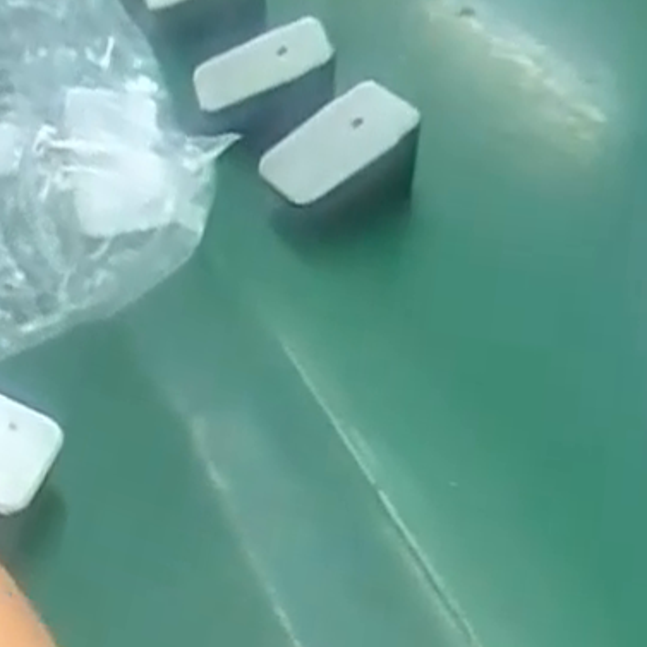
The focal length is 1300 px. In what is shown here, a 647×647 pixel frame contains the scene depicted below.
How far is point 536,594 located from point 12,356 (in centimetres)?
47.6

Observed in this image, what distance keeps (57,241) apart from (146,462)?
10.2cm

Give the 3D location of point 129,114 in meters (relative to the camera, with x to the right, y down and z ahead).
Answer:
(-0.086, -0.093, 0.573)

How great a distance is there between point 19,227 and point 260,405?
0.126 m

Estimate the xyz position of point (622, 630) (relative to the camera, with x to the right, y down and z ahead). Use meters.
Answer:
(0.186, 0.191, 0.849)

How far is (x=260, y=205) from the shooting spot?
562 mm

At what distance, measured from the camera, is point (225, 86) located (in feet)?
2.123

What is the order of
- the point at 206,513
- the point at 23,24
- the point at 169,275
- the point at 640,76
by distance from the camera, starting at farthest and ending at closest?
the point at 640,76, the point at 23,24, the point at 169,275, the point at 206,513

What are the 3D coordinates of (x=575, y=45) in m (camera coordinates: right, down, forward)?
(0.166, -0.184, 0.866)

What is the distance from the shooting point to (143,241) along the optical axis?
0.525 m

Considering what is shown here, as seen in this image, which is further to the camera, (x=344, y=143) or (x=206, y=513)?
(x=344, y=143)

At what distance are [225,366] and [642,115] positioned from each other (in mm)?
429

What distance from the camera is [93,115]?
57.2 centimetres

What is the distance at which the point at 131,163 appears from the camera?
1.770 ft

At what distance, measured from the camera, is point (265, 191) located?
0.562 metres

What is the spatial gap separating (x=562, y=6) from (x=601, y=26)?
0.091ft

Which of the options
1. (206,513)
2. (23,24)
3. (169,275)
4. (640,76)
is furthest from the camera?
(640,76)

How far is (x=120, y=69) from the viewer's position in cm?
60.9

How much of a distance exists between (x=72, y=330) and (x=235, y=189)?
4.29 inches

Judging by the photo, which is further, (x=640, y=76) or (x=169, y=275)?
(x=640, y=76)

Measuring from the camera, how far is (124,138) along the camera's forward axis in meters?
0.560

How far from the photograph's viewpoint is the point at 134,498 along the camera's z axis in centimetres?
45.9

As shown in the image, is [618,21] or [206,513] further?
[618,21]
